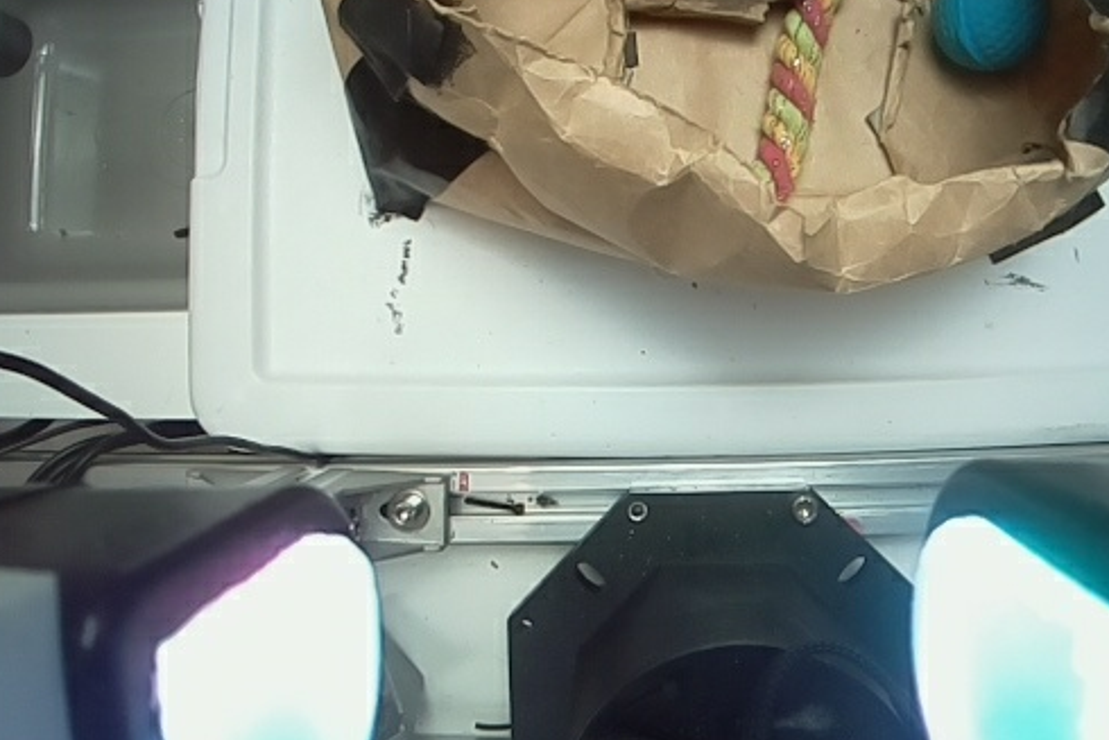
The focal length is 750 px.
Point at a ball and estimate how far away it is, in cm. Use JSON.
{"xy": [992, 12], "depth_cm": 25.9}
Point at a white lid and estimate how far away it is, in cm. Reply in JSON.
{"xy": [727, 347], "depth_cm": 28.0}
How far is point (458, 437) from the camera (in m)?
0.279
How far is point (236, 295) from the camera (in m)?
0.287
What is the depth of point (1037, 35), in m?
0.260
